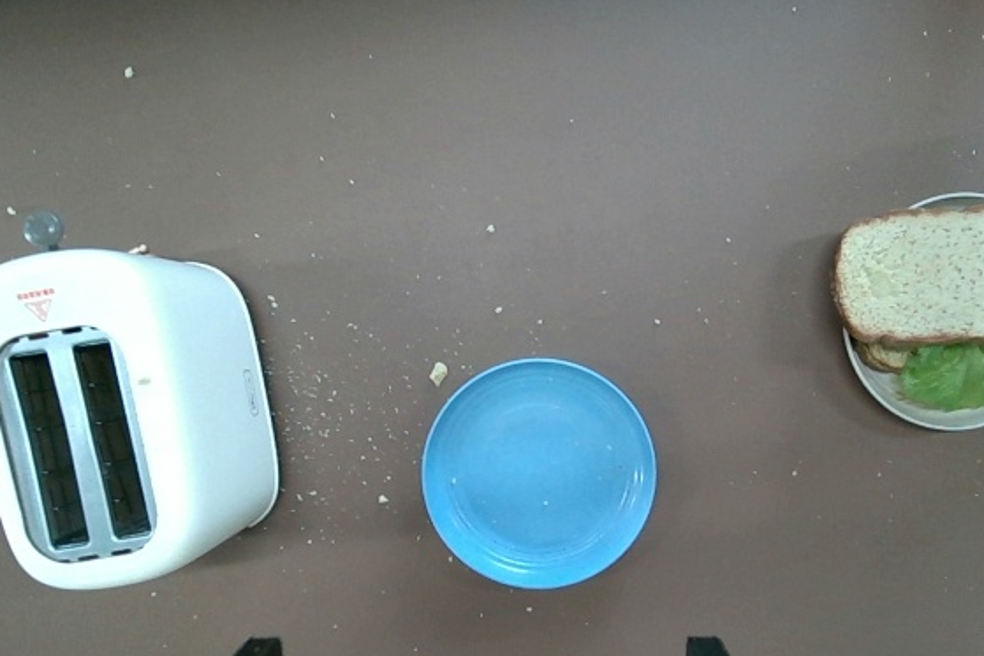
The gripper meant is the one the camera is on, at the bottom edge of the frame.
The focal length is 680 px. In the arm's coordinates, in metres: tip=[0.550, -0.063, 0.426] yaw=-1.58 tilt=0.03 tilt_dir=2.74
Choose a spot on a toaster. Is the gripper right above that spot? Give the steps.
Toaster: pixel (115, 370)
Going straight down, the gripper lands at: (524, 410)
Offset right in the image ≈ -0.266 m
Offset up in the image ≈ 0.050 m
Image right, in the arm's axes = (cos(yaw), sin(yaw)) = (cos(-1.58), sin(-1.58)) = (-0.009, -1.000)
Image up, in the arm's axes = (-sin(yaw), cos(yaw)) = (1.000, -0.009)
Move = offset right × image right + offset up × image up = -0.266 × (-0.009, -1.000) + 0.050 × (1.000, -0.009) = (0.052, 0.266) m
Target = tip + move = (0.550, -0.063) + (0.052, 0.266) = (0.602, 0.203) m
Length of the move = √(0.052² + 0.266²) = 0.271 m
Lined up (within 0.02 m)? 0.271 ≥ 0.02, so no
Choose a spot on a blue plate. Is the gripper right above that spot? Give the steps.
Blue plate: pixel (537, 458)
Going straight down, the gripper lands at: (524, 410)
Offset right in the image ≈ 0.010 m
Offset up in the image ≈ -0.041 m
Image right, in the arm's axes = (cos(yaw), sin(yaw)) = (cos(-1.58), sin(-1.58)) = (-0.009, -1.000)
Image up, in the arm's axes = (-sin(yaw), cos(yaw)) = (1.000, -0.009)
Move = offset right × image right + offset up × image up = 0.010 × (-0.009, -1.000) + (-0.041) × (1.000, -0.009) = (-0.041, -0.010) m
Target = tip + move = (0.550, -0.063) + (-0.041, -0.010) = (0.509, -0.073) m
Length of the move = √((-0.041)² + (-0.010)²) = 0.042 m
Lined up (within 0.02 m)? 0.042 ≥ 0.02, so no
